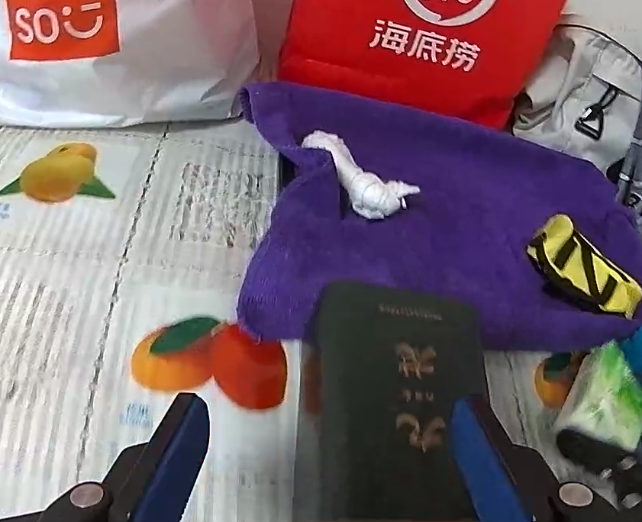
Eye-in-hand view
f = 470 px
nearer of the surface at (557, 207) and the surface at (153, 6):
the surface at (153, 6)
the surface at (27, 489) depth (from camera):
16.9cm
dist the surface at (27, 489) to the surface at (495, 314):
26.8cm
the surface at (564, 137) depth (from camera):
43.5cm
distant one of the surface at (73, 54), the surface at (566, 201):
the surface at (566, 201)
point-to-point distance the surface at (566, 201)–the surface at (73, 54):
44.6cm
